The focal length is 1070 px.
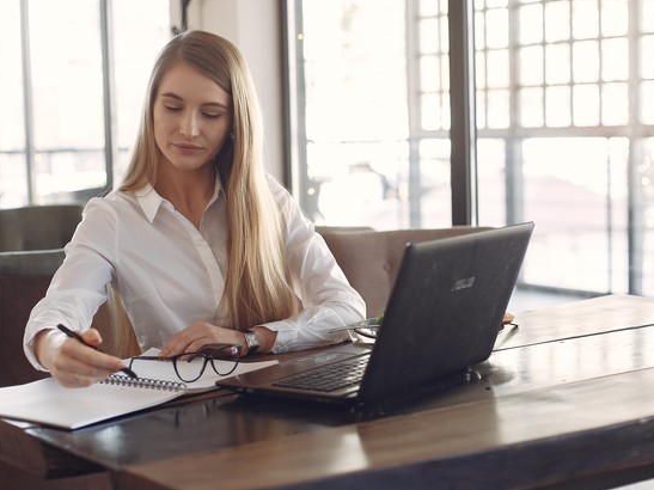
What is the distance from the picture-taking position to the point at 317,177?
4782mm

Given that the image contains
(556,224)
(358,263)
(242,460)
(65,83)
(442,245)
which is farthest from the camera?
(65,83)

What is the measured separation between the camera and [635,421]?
1.32 m

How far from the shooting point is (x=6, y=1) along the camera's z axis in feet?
20.8

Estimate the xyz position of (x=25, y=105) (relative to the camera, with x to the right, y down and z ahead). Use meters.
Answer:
(-1.80, -0.83, 6.38)

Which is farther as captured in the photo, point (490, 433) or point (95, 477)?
point (95, 477)

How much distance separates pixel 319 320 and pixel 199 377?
0.44 metres

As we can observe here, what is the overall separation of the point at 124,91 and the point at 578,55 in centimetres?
312

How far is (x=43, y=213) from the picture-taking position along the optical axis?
3.93 m

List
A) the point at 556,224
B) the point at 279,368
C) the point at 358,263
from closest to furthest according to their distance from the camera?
the point at 279,368 → the point at 358,263 → the point at 556,224

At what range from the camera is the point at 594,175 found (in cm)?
336

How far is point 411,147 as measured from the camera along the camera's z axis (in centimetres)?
420

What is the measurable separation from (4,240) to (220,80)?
2.11 meters

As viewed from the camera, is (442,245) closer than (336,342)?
Yes

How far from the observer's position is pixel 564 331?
202cm

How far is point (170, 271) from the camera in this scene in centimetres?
206

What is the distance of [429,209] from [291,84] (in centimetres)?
109

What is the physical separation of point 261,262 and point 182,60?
42 centimetres

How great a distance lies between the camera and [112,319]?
2211mm

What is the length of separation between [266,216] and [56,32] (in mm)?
4430

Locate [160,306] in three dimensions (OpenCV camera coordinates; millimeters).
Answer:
(-317, 117, 2041)

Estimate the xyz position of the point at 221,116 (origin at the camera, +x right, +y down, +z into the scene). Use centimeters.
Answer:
(-20, -25, 208)

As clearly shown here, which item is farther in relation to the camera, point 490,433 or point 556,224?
point 556,224
